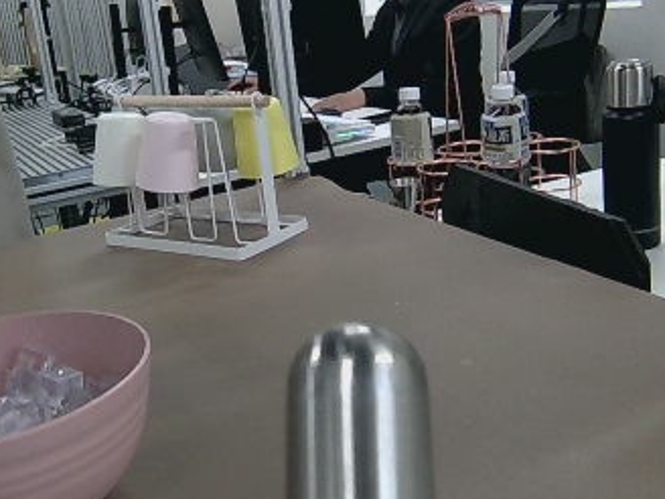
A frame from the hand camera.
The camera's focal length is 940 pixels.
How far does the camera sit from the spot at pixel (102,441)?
It's roughly 52.6 cm from the lens.
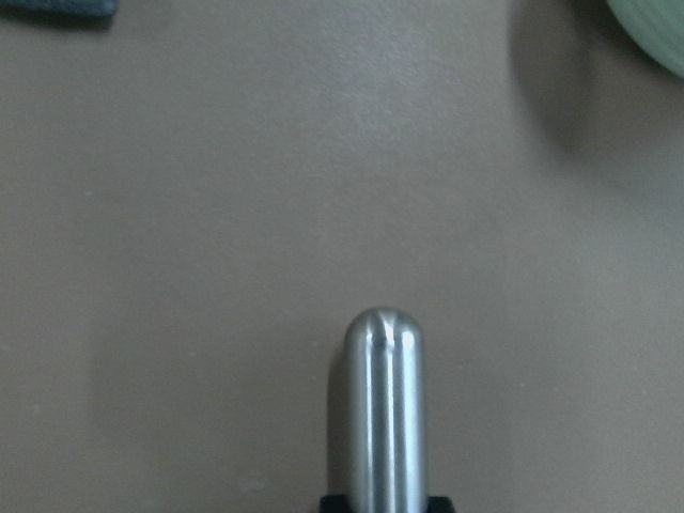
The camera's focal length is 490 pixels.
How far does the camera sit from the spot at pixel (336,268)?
It's roughly 15.3 cm from the lens.
